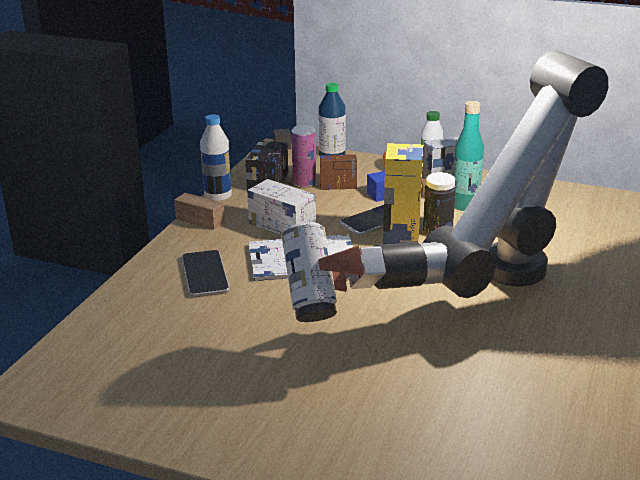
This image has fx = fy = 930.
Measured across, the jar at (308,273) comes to 6 cm.
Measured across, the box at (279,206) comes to 10 cm.
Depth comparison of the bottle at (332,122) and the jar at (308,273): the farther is the bottle.
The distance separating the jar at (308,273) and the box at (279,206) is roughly 40 cm.
